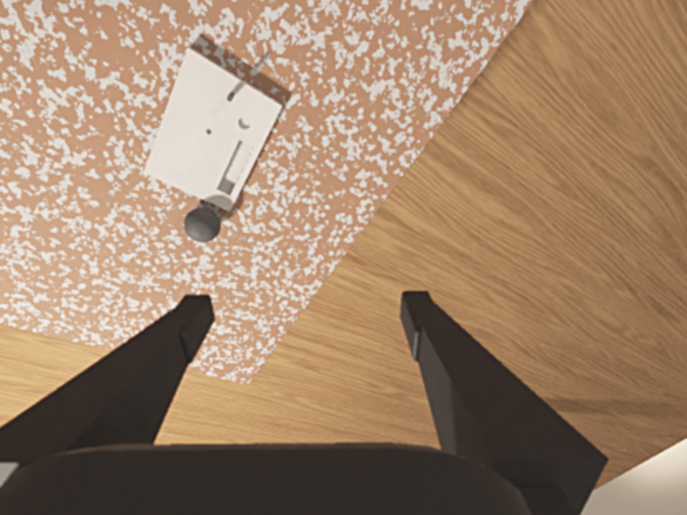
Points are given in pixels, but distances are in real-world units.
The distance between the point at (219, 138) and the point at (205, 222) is 3.7in.
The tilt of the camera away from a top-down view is 35 degrees.
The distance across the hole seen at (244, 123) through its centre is 0.5in.
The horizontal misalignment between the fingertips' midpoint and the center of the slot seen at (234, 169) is 3.0in.
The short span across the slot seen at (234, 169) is 0.7in.
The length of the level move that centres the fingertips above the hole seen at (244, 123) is 1.4in.
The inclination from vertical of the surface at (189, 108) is 90 degrees.
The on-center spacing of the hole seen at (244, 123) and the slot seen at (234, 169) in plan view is 2.0in.
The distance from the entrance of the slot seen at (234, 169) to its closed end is 0.4in.
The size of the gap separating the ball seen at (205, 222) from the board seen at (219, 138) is 0.3in.
